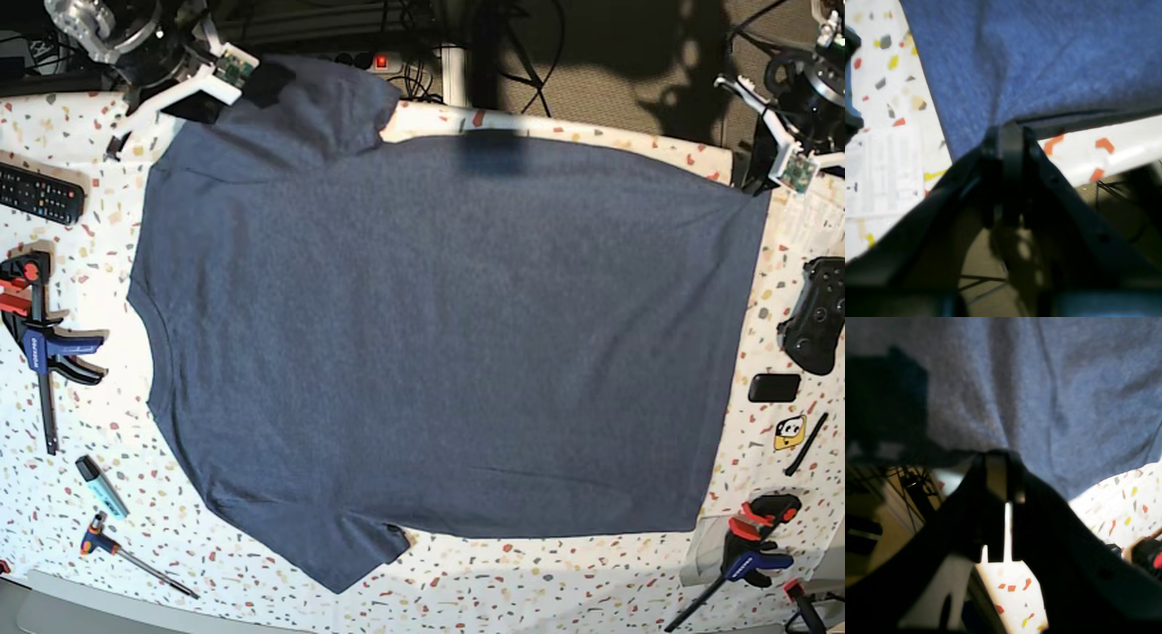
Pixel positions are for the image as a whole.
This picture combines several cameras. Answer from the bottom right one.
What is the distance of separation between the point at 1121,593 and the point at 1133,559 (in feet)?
1.08

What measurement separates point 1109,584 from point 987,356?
148 mm

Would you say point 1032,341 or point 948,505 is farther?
point 1032,341

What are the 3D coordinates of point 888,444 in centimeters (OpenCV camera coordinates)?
(-6.7, -1.8, 14.8)

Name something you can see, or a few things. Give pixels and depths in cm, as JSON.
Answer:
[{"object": "cloth", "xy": [1053, 391], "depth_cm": 20.0}]

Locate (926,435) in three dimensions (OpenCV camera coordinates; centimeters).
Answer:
(-4.5, -2.4, 15.1)

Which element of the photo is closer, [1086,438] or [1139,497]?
[1086,438]

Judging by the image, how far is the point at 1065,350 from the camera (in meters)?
0.20

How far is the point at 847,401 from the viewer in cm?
14.2

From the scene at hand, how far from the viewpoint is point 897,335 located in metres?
0.14

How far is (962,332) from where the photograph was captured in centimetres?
14.4

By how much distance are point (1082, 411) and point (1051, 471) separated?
0.06 metres

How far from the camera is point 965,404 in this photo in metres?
0.15

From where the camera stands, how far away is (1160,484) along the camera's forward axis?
325 millimetres

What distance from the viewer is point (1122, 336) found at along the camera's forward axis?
8.57 inches

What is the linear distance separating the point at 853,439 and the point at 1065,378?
0.515 feet

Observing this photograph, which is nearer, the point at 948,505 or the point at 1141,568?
the point at 948,505

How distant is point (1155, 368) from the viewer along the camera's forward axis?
25.1cm
